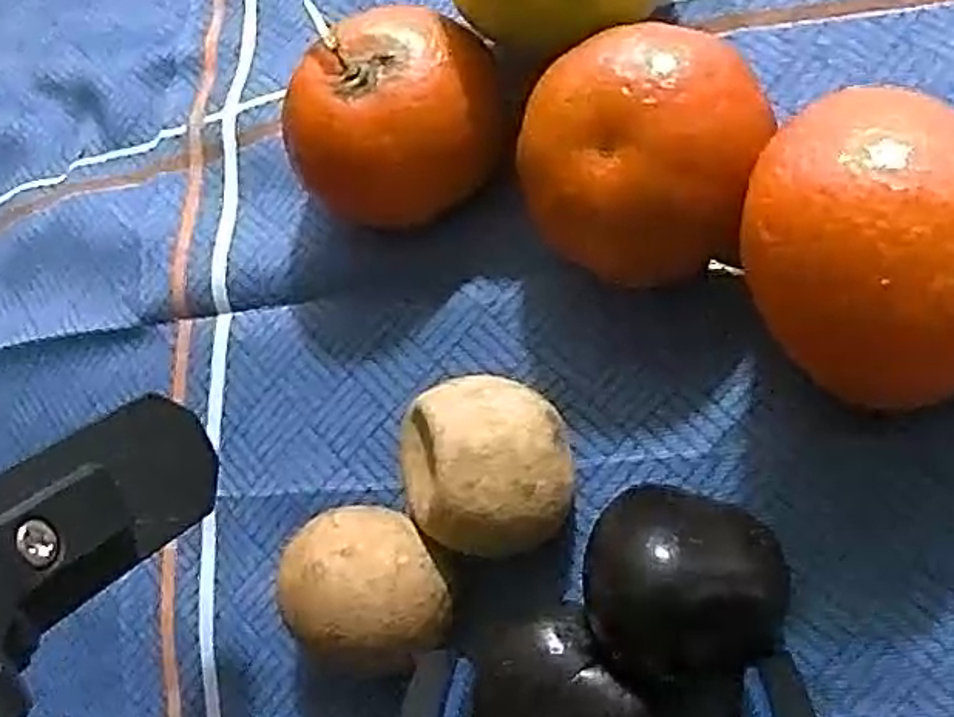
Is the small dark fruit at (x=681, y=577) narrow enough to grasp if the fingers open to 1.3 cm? Nope.
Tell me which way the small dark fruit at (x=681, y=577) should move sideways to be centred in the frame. left
